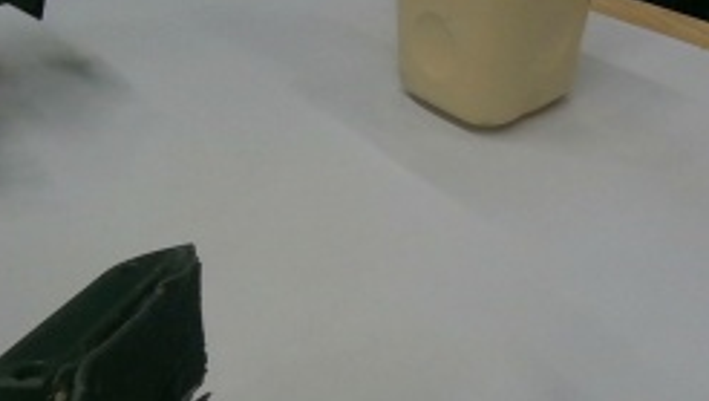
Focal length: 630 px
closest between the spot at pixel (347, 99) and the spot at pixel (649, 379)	the spot at pixel (649, 379)
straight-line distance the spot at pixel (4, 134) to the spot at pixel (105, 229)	0.120 m
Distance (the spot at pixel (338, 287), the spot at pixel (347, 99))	0.154 m
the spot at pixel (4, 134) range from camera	0.359 m
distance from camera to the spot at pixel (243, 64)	0.414 m
